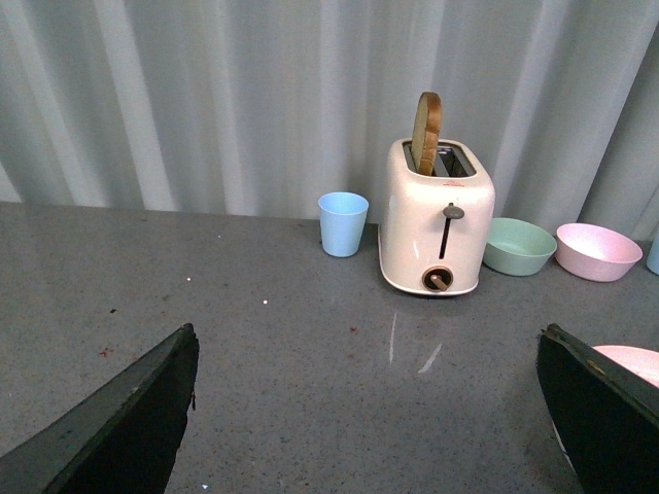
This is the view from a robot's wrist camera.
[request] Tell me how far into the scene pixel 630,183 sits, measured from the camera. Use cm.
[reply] around 67.6 cm
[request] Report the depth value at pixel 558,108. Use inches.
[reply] around 25.6 in
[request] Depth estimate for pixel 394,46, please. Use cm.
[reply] around 61.8 cm
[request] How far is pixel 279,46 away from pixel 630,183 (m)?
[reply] around 0.612 m
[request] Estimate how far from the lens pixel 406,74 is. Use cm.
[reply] around 63.2 cm
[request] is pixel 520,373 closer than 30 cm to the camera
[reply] no
